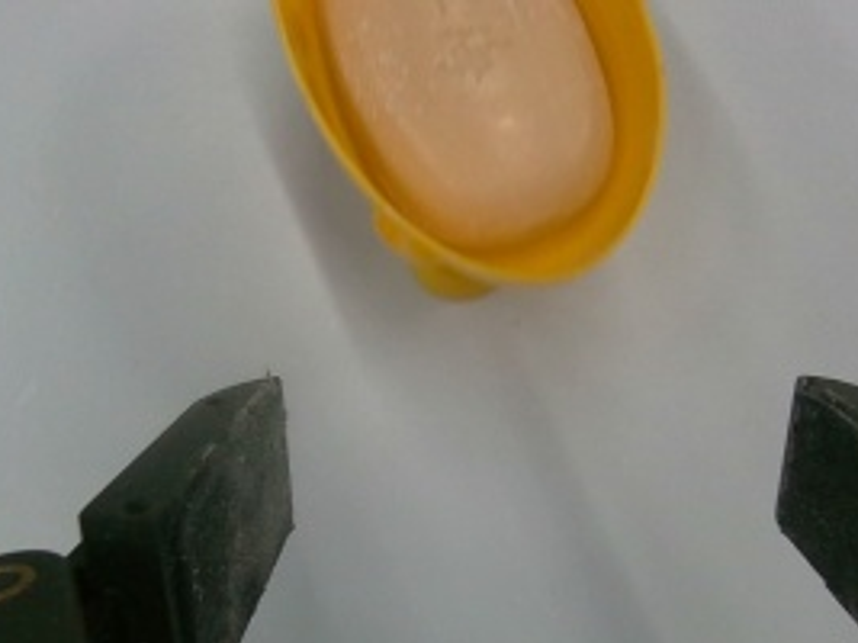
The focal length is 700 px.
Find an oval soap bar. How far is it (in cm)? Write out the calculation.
Location: (473, 88)
Endpoints: (355, 125), (612, 125)
Size in the image = 612 - 355 = 257 px
True size ≈ 5.9 cm
Distance from the camera = focal length * true size / size in the image = 700 * 5.9 / 257 = 16.1 cm
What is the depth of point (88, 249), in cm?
19.3
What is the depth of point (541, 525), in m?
0.176
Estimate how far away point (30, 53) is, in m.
0.207
